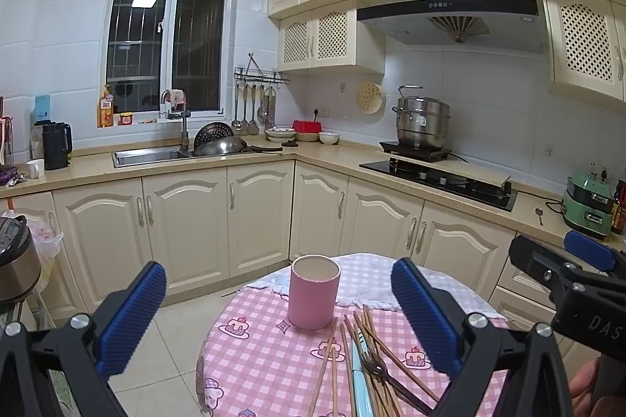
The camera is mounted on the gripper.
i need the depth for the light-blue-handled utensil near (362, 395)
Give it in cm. 28.0cm
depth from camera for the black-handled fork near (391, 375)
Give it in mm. 312mm
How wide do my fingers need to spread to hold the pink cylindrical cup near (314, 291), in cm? 7.8cm
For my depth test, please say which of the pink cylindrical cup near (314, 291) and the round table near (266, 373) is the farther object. The pink cylindrical cup
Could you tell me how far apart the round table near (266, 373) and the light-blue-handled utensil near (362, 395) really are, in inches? 5.6in
